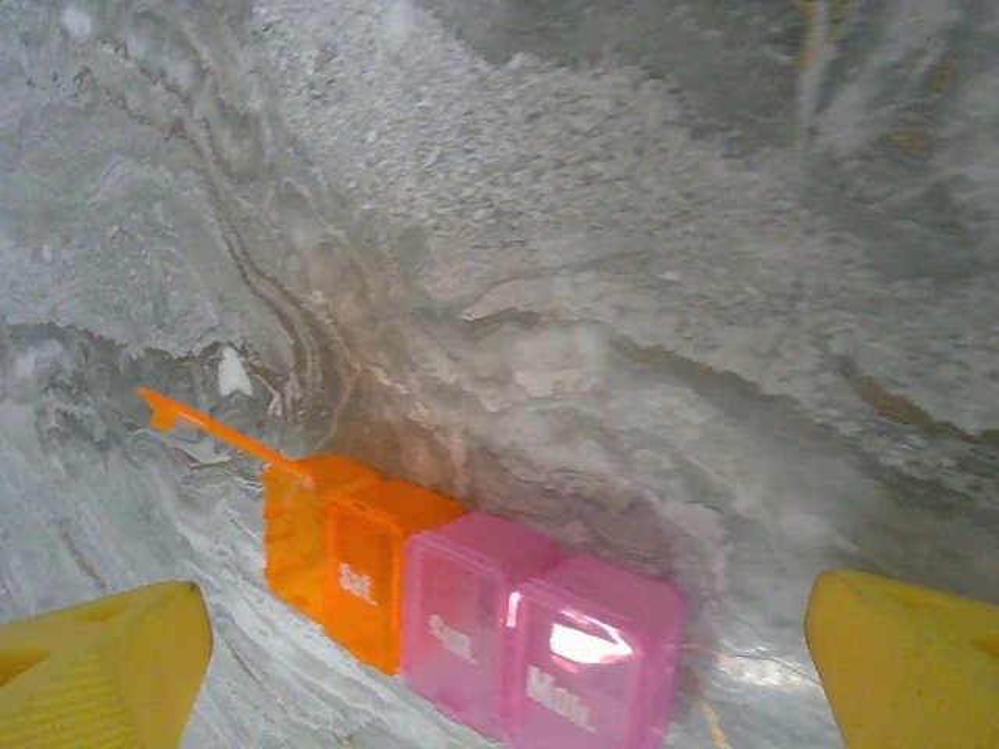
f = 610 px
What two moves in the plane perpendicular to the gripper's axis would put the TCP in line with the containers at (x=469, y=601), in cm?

left by 0.8; down by 2.3

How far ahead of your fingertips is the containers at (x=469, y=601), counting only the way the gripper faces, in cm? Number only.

2.4

